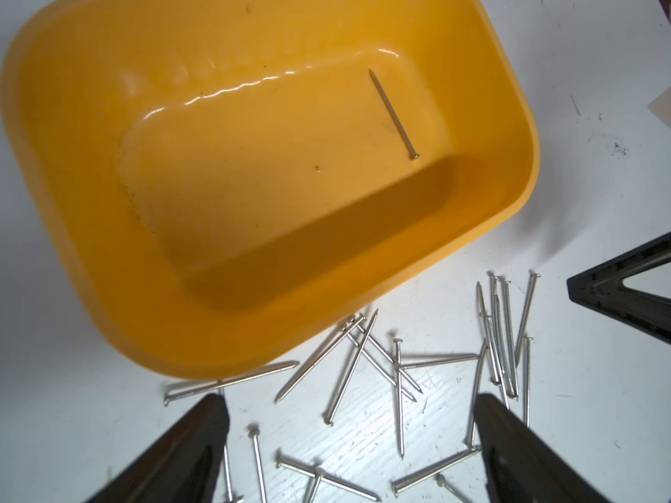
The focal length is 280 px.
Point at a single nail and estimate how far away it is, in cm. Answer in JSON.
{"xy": [394, 115], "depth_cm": 21.8}
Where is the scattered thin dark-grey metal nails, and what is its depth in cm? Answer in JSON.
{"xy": [399, 383], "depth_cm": 19.3}
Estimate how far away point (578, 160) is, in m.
0.278
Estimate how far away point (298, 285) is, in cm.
18.6
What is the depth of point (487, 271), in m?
0.232
